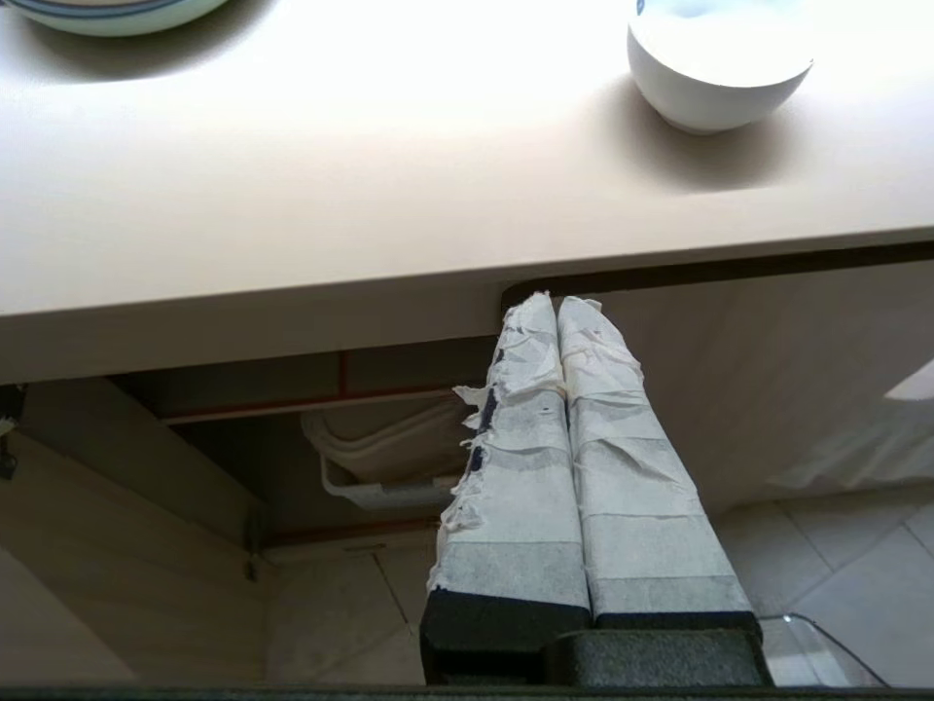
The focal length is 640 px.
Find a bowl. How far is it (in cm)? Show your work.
Pixel: (720, 61)
Endpoints: (630, 67), (811, 67)
Apparent size = 811 - 630 = 181 px
Real size ≈ 10.6 cm
Depth = focal length · real size / apparent size = 640 · 10.6 / 181 = 37.5 cm
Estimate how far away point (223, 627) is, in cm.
88.9
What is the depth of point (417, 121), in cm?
41.4
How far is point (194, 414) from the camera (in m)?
0.77
